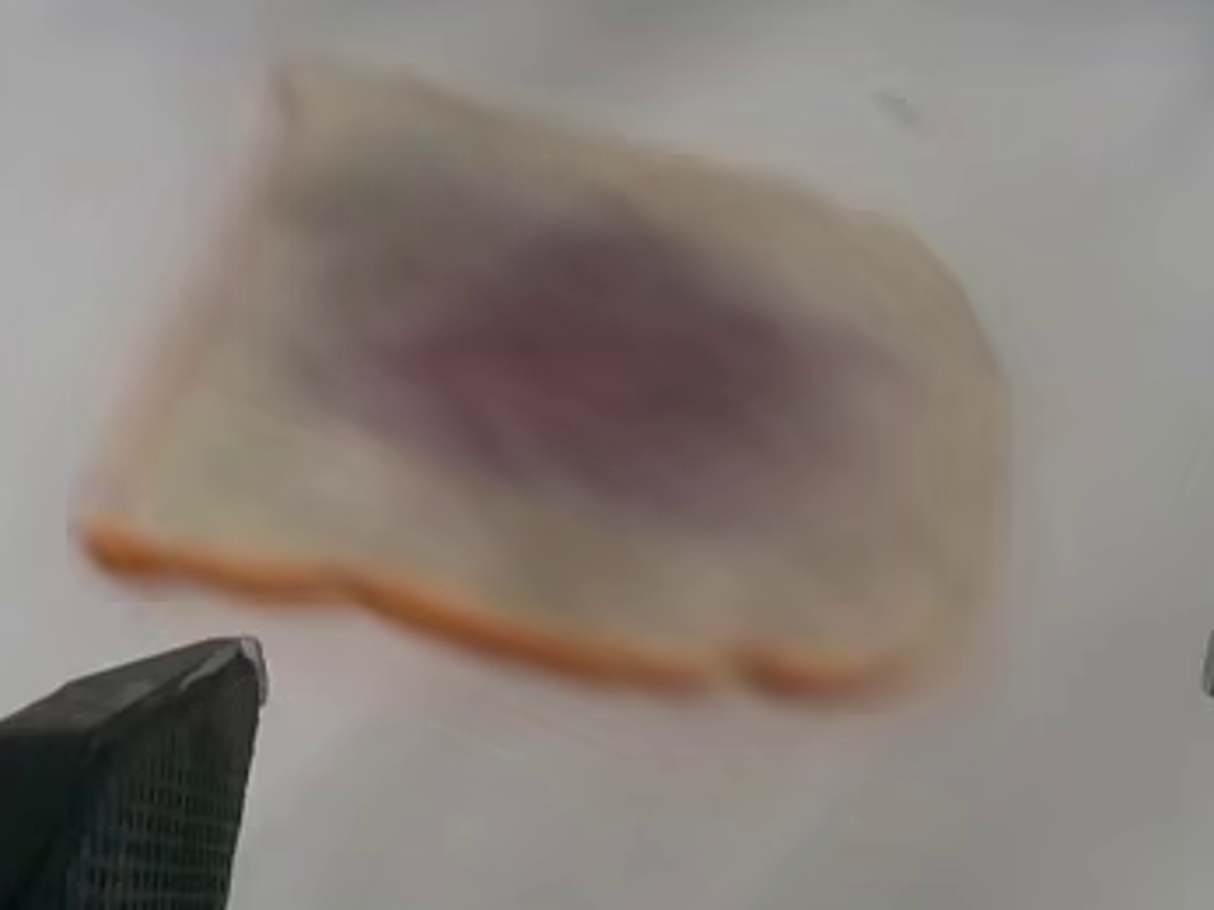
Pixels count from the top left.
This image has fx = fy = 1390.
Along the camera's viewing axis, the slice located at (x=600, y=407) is 8 inches out.
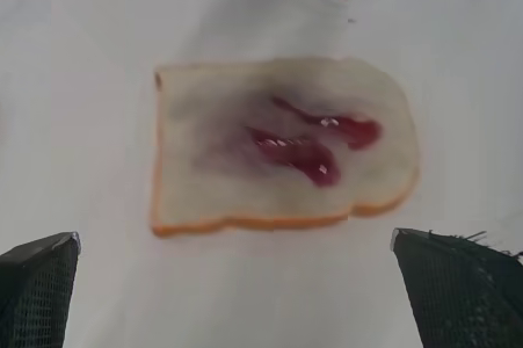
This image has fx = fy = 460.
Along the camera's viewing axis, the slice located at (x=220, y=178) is 9 inches out.
